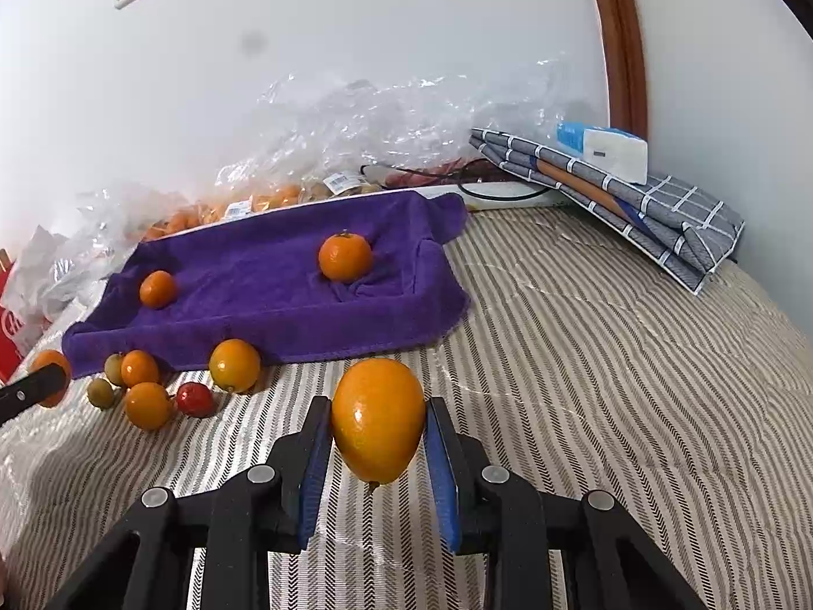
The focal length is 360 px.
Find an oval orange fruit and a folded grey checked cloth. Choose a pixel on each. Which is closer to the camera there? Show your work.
Oval orange fruit: pixel (378, 420), depth ≈ 10.2 cm
Folded grey checked cloth: pixel (631, 206), depth ≈ 24.0 cm
Depths: 10.2 < 24.0
Closer: oval orange fruit
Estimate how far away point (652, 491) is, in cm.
11.2
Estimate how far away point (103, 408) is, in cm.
21.4
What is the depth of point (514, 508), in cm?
6.3
